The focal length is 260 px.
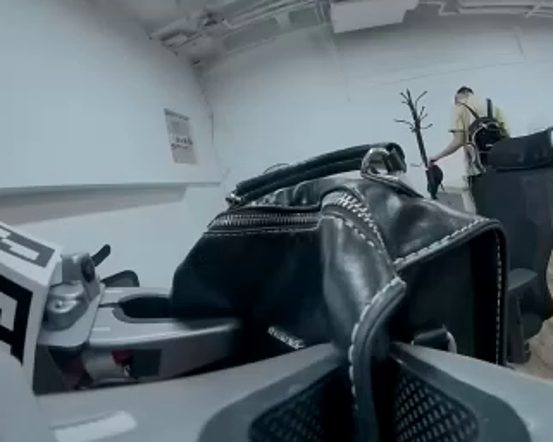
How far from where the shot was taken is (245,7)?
7.709 ft

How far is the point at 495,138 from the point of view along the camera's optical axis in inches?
54.98

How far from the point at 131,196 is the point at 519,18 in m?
4.93

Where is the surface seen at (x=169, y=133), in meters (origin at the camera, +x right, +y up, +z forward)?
(-1.074, 0.834, 2.584)

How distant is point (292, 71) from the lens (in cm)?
293.3

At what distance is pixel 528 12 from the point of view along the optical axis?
1633 millimetres

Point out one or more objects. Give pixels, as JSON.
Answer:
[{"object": "bag", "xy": [321, 250]}]

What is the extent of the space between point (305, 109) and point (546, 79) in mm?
3263

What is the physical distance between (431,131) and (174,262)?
9.835ft

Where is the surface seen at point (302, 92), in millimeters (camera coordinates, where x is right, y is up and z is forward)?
(235, 1525, 2931)

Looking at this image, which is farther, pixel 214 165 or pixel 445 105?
pixel 214 165

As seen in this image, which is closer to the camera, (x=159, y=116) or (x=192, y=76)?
(x=159, y=116)

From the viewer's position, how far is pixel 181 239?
2.54 metres

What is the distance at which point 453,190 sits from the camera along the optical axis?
6.272 ft

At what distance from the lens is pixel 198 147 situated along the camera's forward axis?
303.2 cm

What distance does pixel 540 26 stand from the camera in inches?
70.66

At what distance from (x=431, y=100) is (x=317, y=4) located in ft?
5.59
